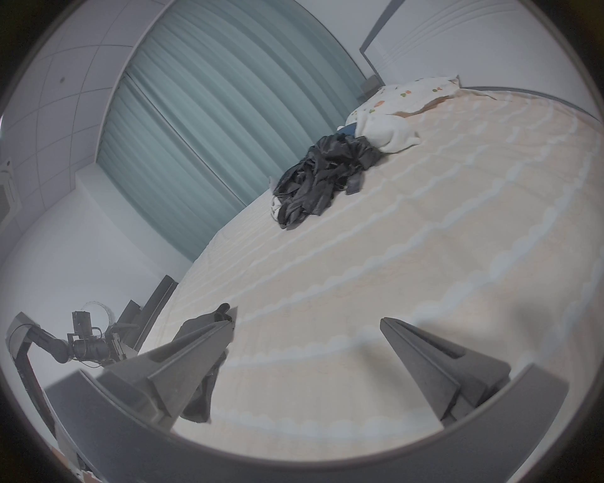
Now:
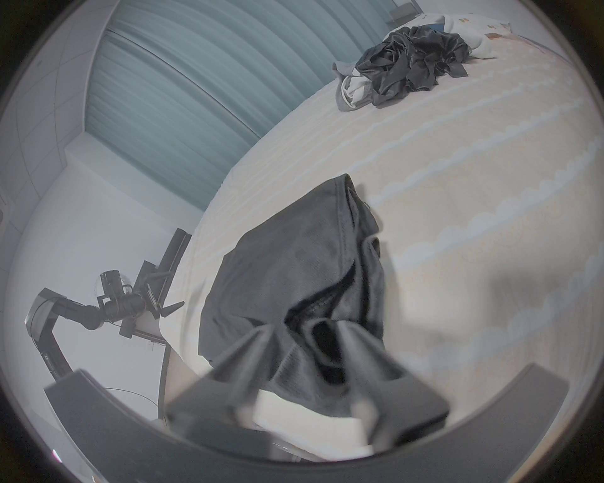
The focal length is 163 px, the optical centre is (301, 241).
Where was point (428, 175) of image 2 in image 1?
[259, 315]
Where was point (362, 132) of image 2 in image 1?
[265, 256]
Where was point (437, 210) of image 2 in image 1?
[249, 341]
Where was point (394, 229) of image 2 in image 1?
[235, 344]
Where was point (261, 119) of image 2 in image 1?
[247, 189]
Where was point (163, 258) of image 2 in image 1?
[148, 302]
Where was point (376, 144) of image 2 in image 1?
[261, 274]
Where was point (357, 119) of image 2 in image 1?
[271, 237]
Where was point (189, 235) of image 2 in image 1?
[175, 284]
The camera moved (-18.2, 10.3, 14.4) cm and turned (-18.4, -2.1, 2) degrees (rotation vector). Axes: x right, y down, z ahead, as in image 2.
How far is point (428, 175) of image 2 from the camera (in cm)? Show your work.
Match in image 1: (259, 315)
Lens distortion: too large to triangulate
Depth ≈ 13.0 cm
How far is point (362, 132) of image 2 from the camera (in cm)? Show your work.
Match in image 1: (265, 256)
Lens distortion: too large to triangulate
Depth ≈ 24.2 cm
